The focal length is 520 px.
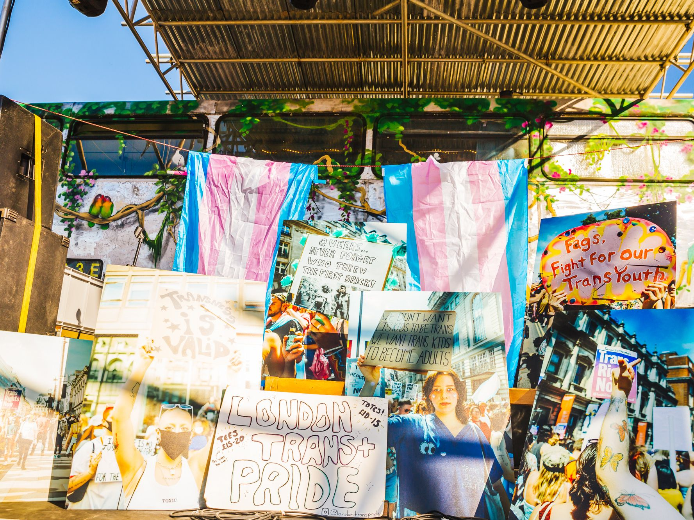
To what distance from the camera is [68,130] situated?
5.18 metres

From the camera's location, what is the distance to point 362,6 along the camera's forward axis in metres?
5.39

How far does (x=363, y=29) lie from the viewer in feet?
18.5

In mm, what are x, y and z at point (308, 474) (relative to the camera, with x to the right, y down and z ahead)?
(-204, 1151, 2801)

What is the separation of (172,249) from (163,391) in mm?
2021

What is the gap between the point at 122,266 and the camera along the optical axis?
3.37 metres

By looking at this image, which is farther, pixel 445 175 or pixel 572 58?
pixel 572 58

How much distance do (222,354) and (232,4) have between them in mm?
3921

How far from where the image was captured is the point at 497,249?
4284mm

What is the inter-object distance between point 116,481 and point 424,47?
202 inches

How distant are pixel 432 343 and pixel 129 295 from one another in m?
1.92

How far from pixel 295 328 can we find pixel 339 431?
3.64ft

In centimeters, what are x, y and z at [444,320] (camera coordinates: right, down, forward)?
(61, 38, 325)

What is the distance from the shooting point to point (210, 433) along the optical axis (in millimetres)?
2968

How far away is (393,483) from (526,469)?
2.30 ft

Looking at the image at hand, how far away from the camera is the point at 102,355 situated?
10.3 ft

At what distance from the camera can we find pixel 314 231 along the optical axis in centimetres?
429

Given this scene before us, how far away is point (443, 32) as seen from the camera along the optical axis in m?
5.61

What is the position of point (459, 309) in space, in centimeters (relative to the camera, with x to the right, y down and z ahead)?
(70, 31, 326)

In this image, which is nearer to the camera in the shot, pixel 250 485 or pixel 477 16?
pixel 250 485

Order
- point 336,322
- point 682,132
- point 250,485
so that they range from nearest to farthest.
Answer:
point 250,485 < point 336,322 < point 682,132

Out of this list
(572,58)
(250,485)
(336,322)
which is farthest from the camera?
(572,58)

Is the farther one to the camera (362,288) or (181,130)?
(181,130)
